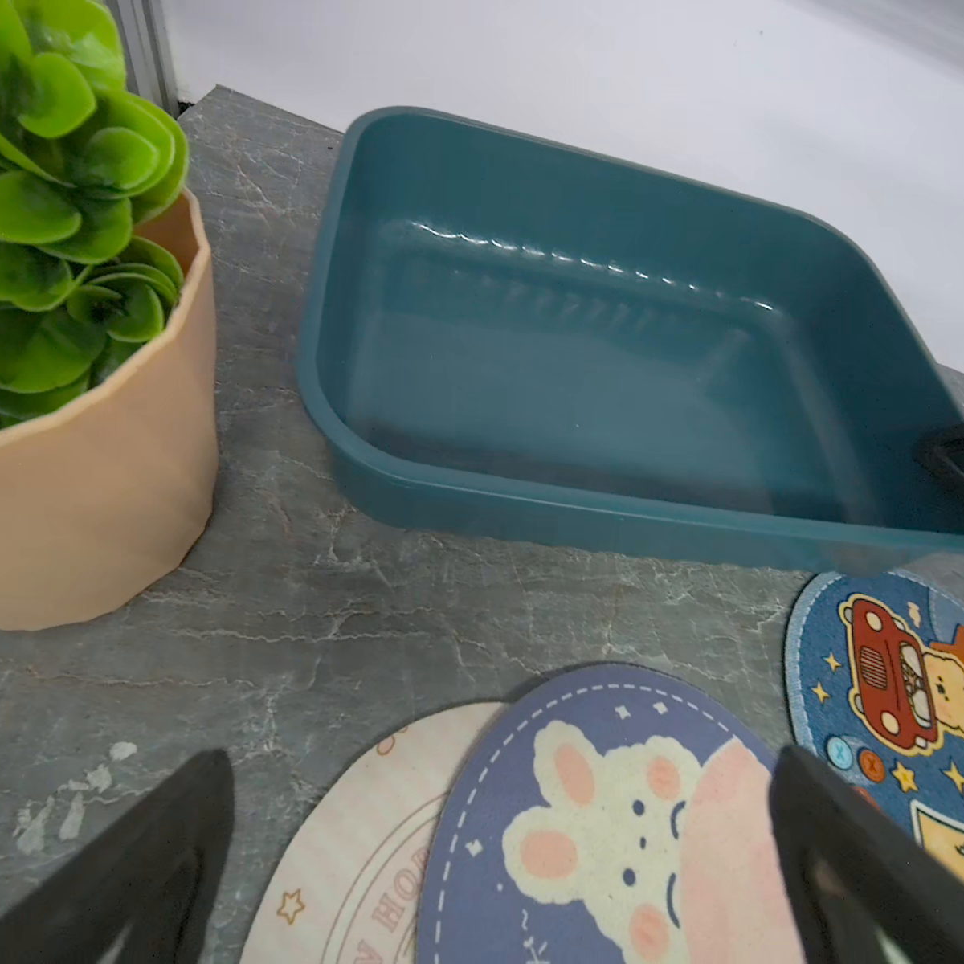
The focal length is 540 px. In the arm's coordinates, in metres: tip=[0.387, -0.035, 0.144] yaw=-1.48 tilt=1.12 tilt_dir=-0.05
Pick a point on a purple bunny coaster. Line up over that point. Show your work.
Purple bunny coaster: pixel (611, 827)
Spot straight below the gripper: (391, 843)
Offset right in the image: about 0.086 m
Offset up in the image: about 0.005 m
Image right, in the arm's axes = (cos(yaw), sin(yaw)) = (cos(-1.48), sin(-1.48)) = (0.091, -0.996)
Image up, in the arm's axes = (-sin(yaw), cos(yaw)) = (0.996, 0.091)
Move = offset right * image right + offset up * image up = 0.086 * (0.091, -0.996) + 0.005 * (0.996, 0.091) = (0.013, -0.085) m
New position = tip + move = (0.387, -0.035) + (0.013, -0.085) = (0.400, -0.120) m
Distance to move = sqrt(0.013^2 + (-0.085)^2) = 0.086 m
Lined up before moving (within 0.02 m)? 0.086 >= 0.02, so no
